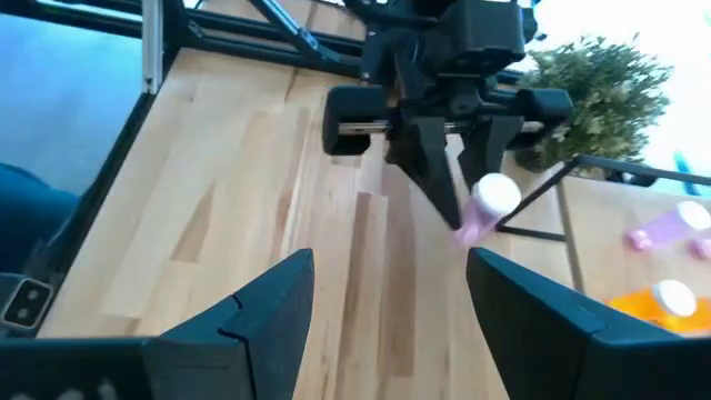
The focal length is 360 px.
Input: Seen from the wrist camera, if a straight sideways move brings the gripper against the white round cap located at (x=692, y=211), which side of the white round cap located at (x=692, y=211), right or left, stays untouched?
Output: right
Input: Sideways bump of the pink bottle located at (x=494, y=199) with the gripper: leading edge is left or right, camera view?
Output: right
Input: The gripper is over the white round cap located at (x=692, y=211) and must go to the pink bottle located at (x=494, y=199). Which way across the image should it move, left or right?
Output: left
